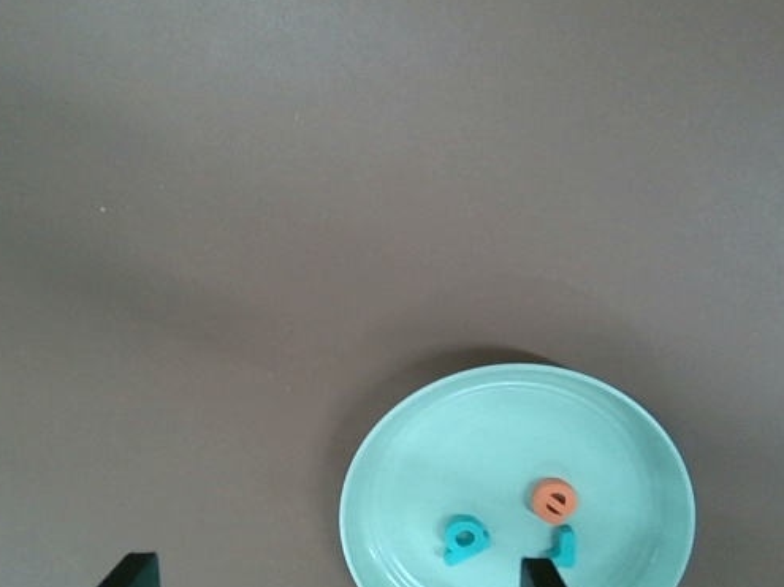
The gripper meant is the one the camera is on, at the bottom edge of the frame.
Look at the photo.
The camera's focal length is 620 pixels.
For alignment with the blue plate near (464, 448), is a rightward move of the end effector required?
Yes
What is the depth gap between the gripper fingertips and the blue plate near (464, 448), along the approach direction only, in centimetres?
Looks like 19.1 cm.
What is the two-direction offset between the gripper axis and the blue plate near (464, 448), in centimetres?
You'd move 5.9 cm right and 2.2 cm down.
